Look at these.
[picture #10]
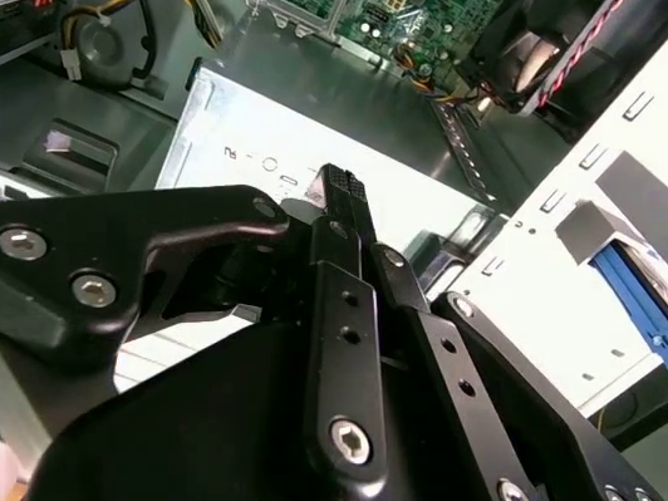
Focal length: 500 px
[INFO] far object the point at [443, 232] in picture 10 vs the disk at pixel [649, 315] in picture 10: the disk at pixel [649, 315] in picture 10
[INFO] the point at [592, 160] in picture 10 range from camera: 191 millimeters
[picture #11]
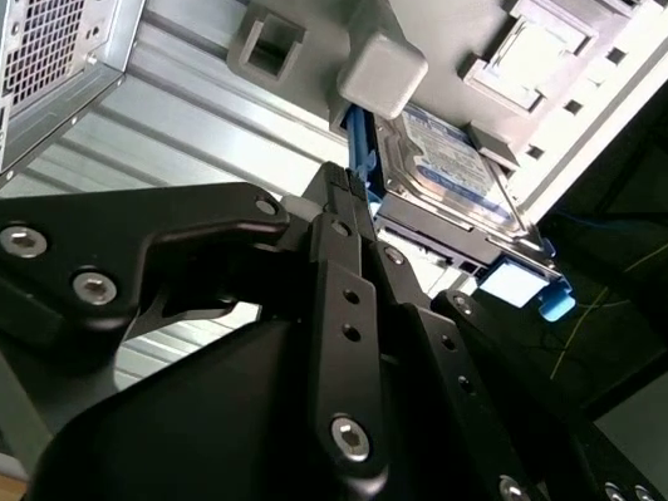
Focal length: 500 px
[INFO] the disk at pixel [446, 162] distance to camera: 282 millimeters
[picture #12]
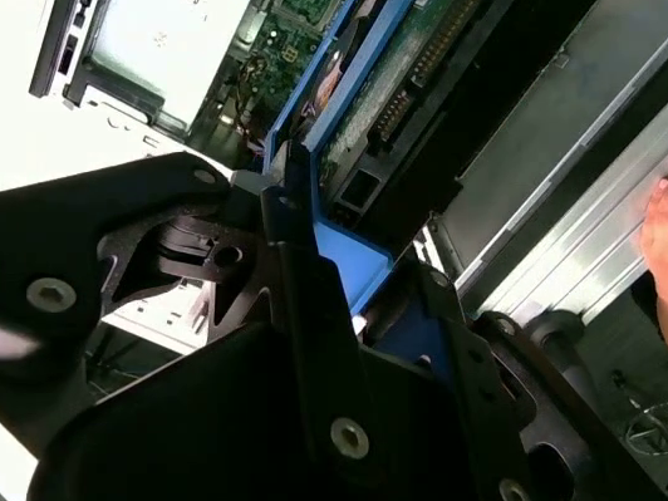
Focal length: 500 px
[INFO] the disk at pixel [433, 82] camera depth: 119 millimeters
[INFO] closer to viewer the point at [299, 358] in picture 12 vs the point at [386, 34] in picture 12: the point at [299, 358] in picture 12
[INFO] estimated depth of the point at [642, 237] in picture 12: 566 millimeters
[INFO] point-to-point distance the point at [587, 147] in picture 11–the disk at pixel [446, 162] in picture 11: 158 millimeters
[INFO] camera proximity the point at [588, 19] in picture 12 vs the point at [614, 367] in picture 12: the point at [588, 19] in picture 12
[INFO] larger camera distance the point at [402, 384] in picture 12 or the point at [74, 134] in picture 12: the point at [74, 134] in picture 12
